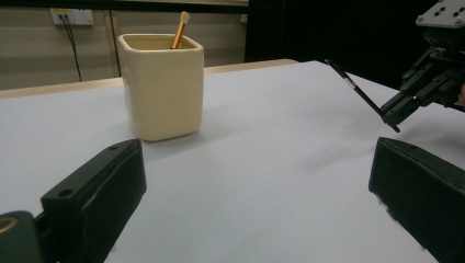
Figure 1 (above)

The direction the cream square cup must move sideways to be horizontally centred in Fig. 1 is right.
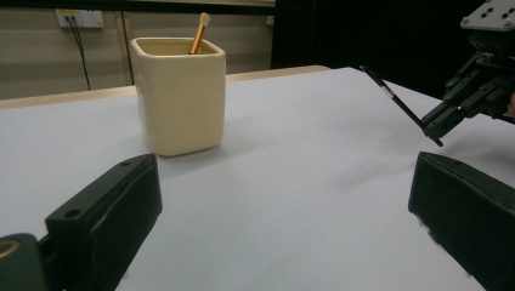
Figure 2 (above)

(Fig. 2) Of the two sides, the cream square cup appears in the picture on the left.
